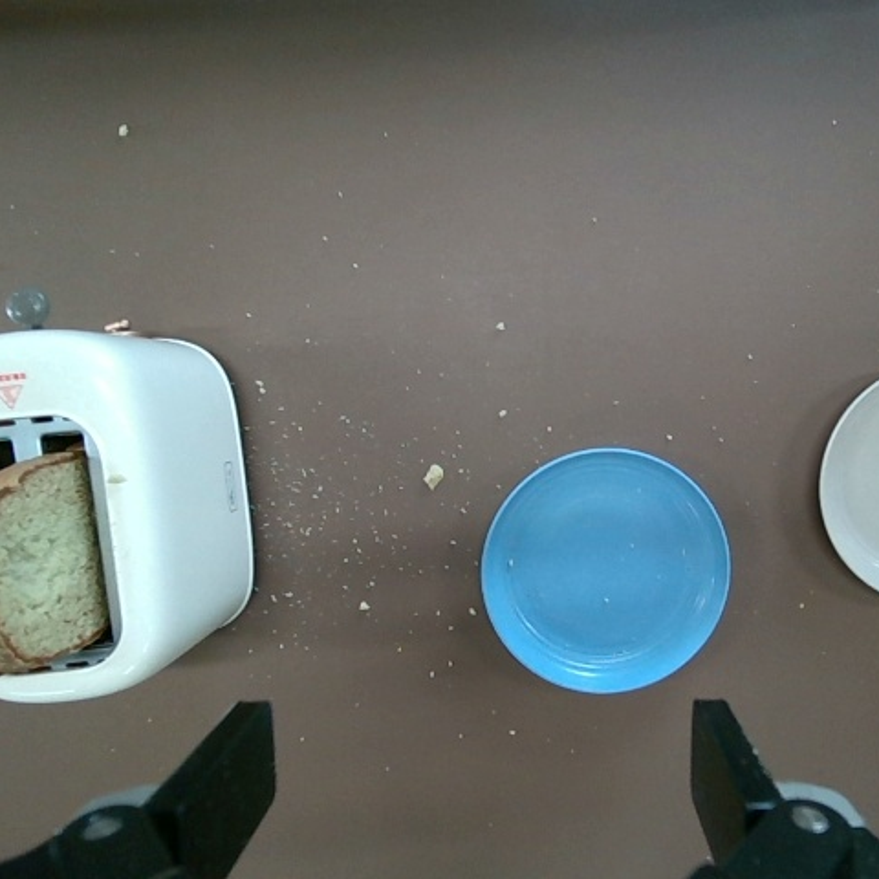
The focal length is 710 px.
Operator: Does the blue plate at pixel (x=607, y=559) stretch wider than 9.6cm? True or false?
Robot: True.
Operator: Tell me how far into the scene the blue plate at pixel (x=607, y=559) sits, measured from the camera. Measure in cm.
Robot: About 57.7cm.
